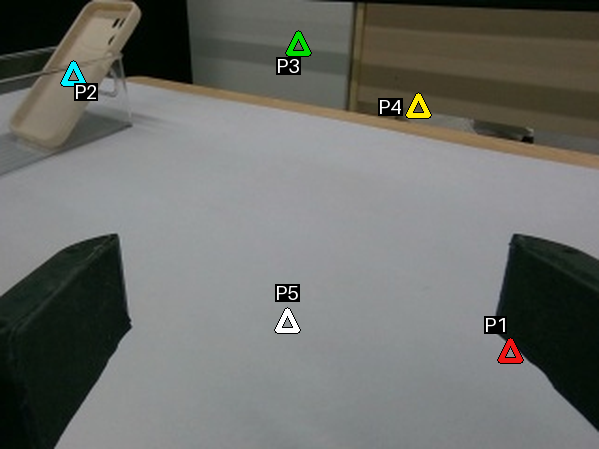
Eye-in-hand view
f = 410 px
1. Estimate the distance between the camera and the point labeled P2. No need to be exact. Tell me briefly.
Somewhere near 363 millimeters.
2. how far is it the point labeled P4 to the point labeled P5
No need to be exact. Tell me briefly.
Looks like 1409 millimeters.
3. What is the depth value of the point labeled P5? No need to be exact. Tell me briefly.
It's 204 millimeters away.
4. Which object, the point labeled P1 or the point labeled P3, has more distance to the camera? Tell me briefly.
The farther one is the point labeled P3.
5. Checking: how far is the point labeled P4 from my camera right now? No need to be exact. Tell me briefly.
Roughly 1463 millimeters.
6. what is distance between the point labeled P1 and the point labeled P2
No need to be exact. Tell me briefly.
About 402 millimeters, straight-line.
